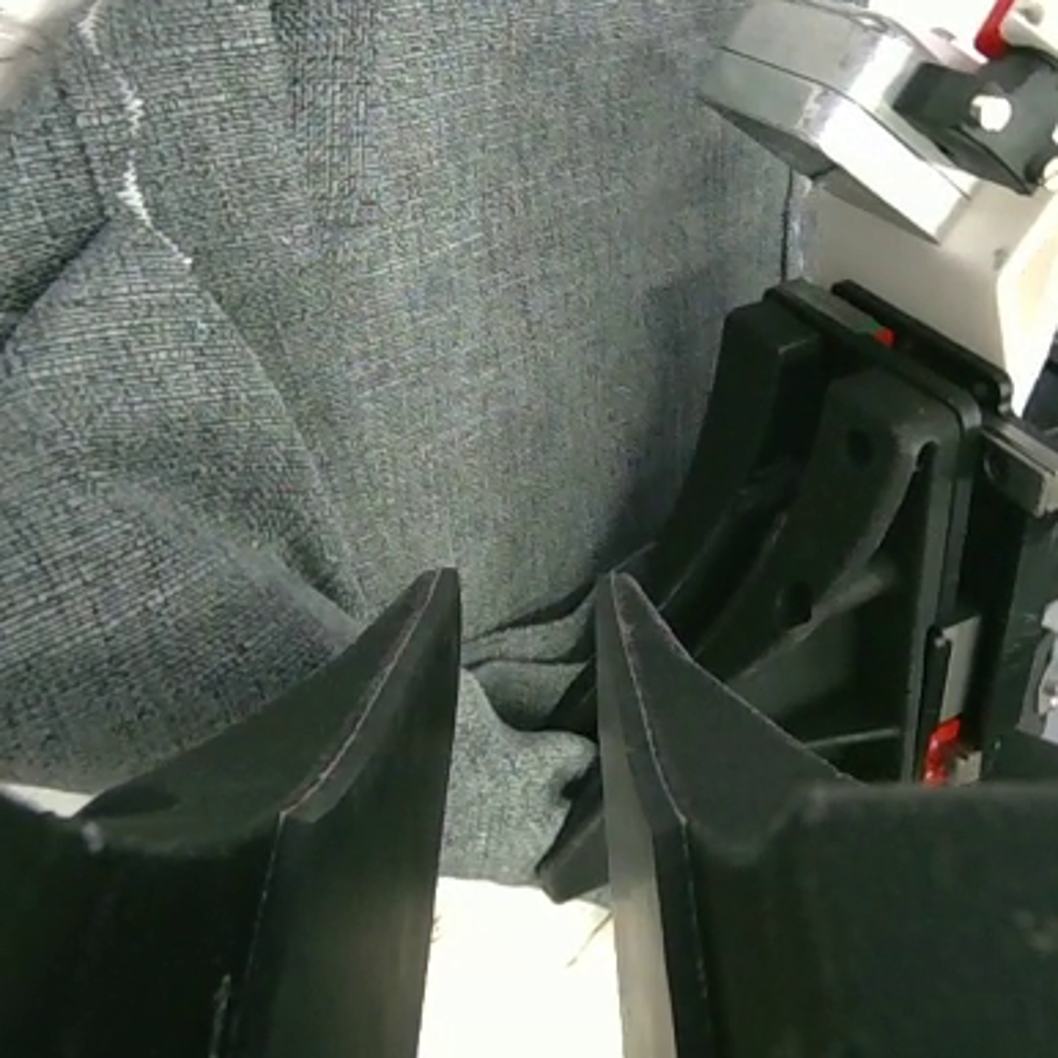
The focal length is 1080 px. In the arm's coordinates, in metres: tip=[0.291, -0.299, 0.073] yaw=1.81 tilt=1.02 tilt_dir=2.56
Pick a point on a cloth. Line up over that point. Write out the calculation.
Cloth: pixel (324, 291)
Where the gripper would land: (328, 533)
Error right in the image ≈ 0.010 m
Error up in the image ≈ 0.038 m
Image right, in the arm's axes = (cos(yaw), sin(yaw)) = (cos(1.81), sin(1.81)) = (-0.237, 0.972)
Image up, in the arm's axes = (-sin(yaw), cos(yaw)) = (-0.972, -0.237)
Move = error right × image right + error up × image up = 0.010 × (-0.237, 0.972) + 0.038 × (-0.972, -0.237) = (-0.039, 0.001) m
Target = tip + move = (0.291, -0.299) + (-0.039, 0.001) = (0.252, -0.298) m
Distance to move = √((-0.039)² + 0.001²) = 0.039 m
Lined up before the move (within 0.02 m)? 0.039 ≥ 0.02, so no
